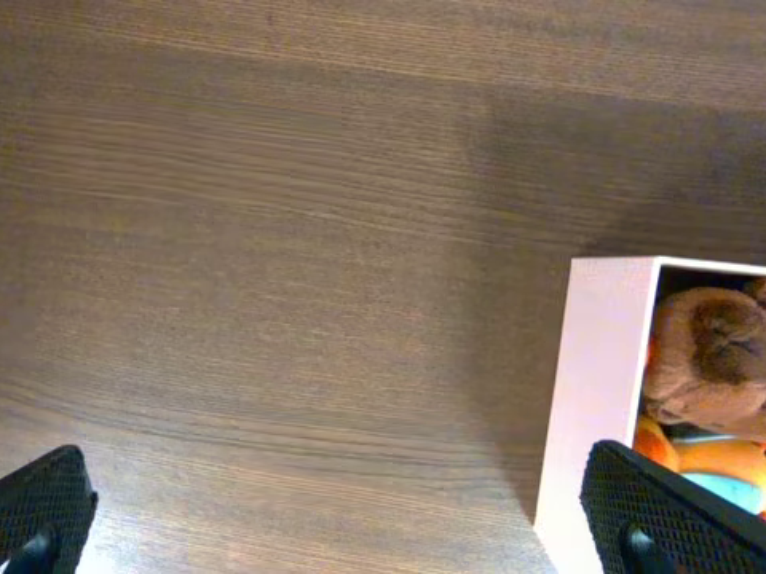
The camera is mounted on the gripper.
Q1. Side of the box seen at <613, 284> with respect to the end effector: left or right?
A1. Right, no doubt.

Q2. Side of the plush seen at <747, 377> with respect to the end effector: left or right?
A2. Right, no doubt.

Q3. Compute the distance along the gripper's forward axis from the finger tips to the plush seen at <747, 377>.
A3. 12.9 cm.

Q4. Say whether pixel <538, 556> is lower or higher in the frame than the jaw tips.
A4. In the frame, pixel <538, 556> appears lower than the jaw tips.

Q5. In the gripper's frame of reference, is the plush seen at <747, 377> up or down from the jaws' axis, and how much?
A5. The gripper should go 7.2 cm down.

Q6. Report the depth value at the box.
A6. 27.7 cm, roughly.

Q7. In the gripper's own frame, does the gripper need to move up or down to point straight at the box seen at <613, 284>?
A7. Go down.

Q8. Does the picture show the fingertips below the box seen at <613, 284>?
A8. Yes.

